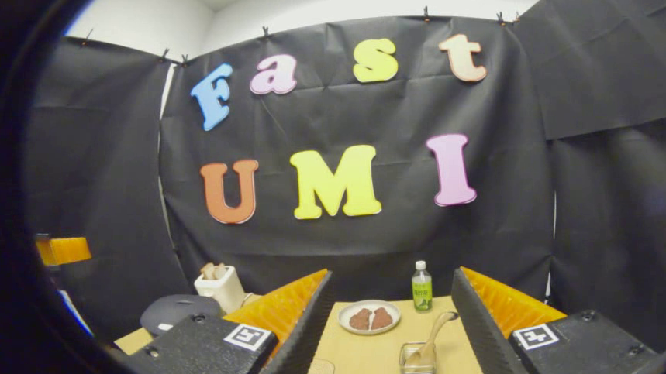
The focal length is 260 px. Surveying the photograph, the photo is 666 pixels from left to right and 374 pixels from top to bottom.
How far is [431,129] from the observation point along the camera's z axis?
3.119ft

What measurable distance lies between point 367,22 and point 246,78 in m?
0.68

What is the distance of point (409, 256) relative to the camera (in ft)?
3.14

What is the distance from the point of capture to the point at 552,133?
0.73 m

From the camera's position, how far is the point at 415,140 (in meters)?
0.97

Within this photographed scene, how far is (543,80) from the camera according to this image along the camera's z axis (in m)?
0.71

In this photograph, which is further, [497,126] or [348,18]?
[348,18]

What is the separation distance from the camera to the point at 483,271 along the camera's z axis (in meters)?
0.87

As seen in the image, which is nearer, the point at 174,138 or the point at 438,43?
the point at 438,43

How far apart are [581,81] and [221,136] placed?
158.1 cm

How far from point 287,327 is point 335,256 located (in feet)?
3.13

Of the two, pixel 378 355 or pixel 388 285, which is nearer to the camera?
pixel 378 355

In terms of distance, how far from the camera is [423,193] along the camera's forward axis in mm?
945

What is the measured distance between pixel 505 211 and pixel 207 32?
6.871ft

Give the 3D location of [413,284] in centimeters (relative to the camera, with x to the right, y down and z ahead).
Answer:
(24.2, 35.9, 70.8)

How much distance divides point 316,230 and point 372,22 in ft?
3.81

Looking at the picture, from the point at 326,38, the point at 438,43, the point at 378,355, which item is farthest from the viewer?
the point at 326,38

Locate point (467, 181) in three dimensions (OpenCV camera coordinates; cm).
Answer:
(54.0, -2.2, 90.3)

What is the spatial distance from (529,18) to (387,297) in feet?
5.54

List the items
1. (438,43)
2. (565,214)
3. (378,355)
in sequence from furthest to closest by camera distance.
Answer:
(438,43), (565,214), (378,355)

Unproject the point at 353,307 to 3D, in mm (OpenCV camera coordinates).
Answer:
(49, 476, 776)

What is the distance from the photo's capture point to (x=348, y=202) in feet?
3.33

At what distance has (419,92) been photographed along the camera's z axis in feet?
3.12
